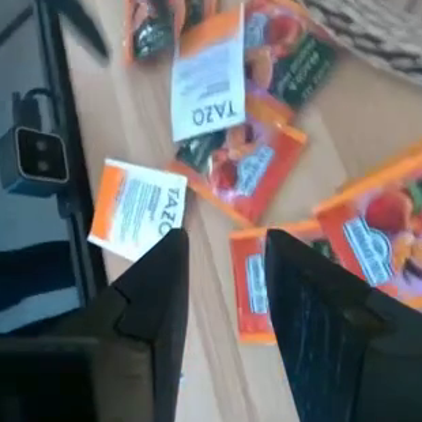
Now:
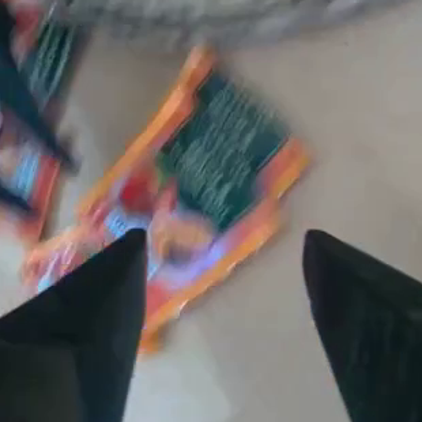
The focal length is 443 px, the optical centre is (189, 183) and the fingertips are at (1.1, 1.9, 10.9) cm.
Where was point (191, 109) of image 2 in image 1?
out of view
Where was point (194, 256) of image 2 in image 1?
out of view
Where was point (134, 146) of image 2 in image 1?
[387, 171]
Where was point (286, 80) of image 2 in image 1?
out of view
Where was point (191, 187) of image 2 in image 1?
out of view
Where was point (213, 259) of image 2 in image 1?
out of view
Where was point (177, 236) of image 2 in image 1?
[416, 256]
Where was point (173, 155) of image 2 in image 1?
out of view
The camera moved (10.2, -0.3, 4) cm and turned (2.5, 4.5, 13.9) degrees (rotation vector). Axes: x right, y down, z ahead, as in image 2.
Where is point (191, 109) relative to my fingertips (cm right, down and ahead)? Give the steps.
Same point in image 1: out of view, so can't triangulate
Depth by eye ≈ 17.4 cm
Right of the camera = (x - centre x) · depth / focal length = (191 - 189) · 17.4 / 443 = 0.1 cm
Down from the camera = (y - centre y) · depth / focal length = (109 - 183) · 17.4 / 443 = -2.9 cm
Offset = (right, down, depth) - fingertips = (0.1, -2.9, 17.4) - (1.1, 1.9, 10.9) = (-1.0, -4.8, 6.5) cm
If I closed now, would that point be between the fingertips? no
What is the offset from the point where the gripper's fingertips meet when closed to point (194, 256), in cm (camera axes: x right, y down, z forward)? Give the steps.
Same point in image 1: out of view, so can't triangulate
Depth by eye ≈ 16.9 cm
Right of the camera = (x - centre x) · depth / focal length = (194 - 189) · 16.9 / 443 = 0.2 cm
Down from the camera = (y - centre y) · depth / focal length = (256 - 183) · 16.9 / 443 = 2.8 cm
Offset = (right, down, depth) - fingertips = (0.2, 2.8, 16.9) - (1.1, 1.9, 10.9) = (-0.9, 0.9, 6.0) cm
If I closed now, would that point be between the fingertips? no
